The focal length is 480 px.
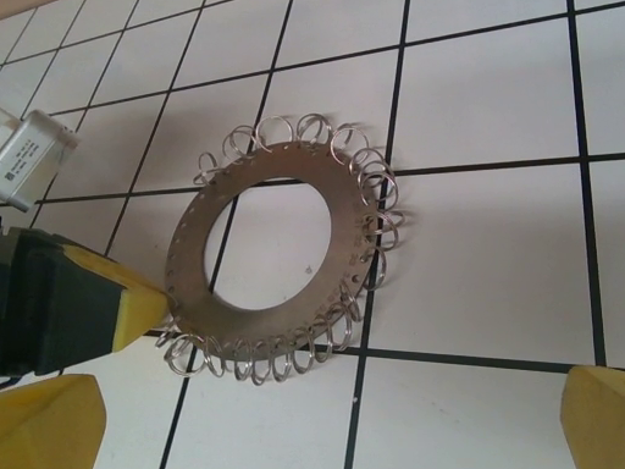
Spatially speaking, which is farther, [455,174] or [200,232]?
[200,232]

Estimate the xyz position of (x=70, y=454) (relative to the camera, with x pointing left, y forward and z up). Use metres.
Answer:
(0.042, 0.086, -0.039)

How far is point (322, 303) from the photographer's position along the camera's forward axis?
0.252 meters

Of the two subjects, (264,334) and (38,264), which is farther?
(264,334)

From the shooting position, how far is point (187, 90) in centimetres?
38.9

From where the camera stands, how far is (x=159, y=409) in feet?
0.874

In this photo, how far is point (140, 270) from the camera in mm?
320

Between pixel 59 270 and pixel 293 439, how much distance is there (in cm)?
13.5

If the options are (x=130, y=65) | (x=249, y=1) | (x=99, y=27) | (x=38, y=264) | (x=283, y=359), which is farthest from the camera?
(x=99, y=27)

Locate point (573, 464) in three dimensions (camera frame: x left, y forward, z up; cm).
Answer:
(-9.7, 18.0, -8.6)

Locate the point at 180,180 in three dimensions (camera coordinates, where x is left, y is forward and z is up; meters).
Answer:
(0.094, 0.344, 0.039)

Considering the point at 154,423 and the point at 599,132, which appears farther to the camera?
the point at 154,423

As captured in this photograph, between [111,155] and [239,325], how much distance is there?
8.26 inches

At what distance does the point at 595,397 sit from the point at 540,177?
0.173 metres

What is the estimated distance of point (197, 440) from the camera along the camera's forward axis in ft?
0.817

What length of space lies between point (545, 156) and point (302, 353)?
15.7cm

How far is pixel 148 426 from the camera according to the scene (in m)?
0.265

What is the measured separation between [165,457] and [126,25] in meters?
0.421

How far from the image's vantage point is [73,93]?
1.535 ft

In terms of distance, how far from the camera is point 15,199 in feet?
0.719

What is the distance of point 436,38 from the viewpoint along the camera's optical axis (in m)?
0.302

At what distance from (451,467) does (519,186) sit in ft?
0.436

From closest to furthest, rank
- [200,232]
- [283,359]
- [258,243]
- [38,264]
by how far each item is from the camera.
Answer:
[38,264]
[283,359]
[258,243]
[200,232]
